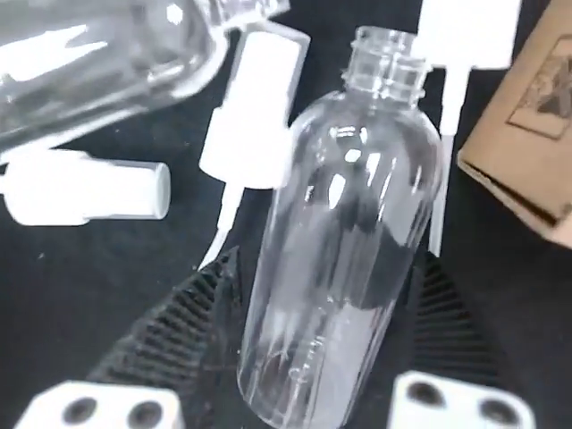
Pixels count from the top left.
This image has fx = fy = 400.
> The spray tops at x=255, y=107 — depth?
11.2 centimetres.
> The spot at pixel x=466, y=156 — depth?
12.5 centimetres.
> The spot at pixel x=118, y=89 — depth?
11.6 centimetres.
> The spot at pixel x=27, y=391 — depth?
17.3 centimetres.
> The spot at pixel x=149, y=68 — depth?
11.3 centimetres.
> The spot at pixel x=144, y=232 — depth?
14.0 centimetres.
